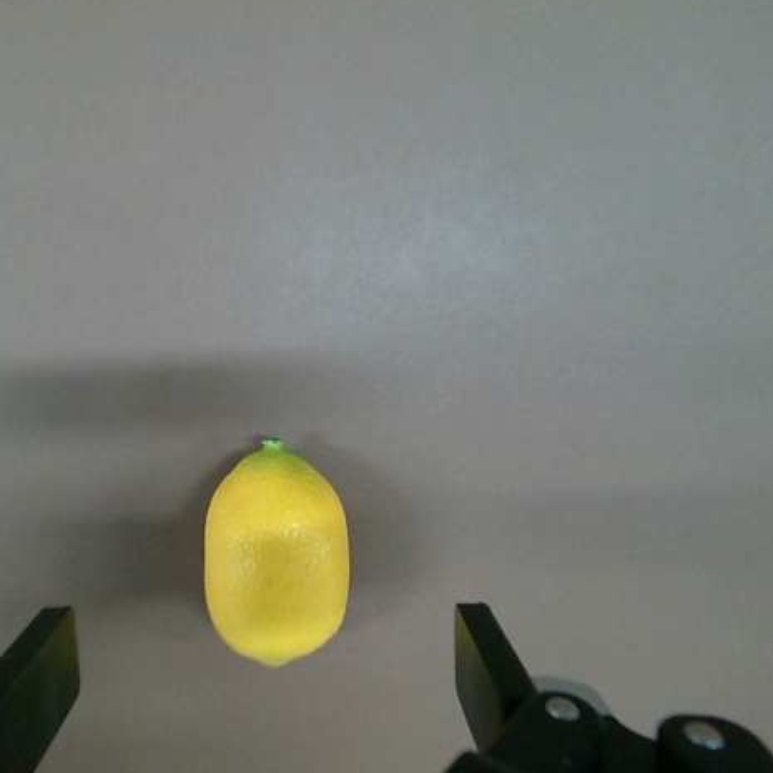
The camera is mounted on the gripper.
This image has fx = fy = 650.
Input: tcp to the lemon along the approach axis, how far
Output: 2.9 in.
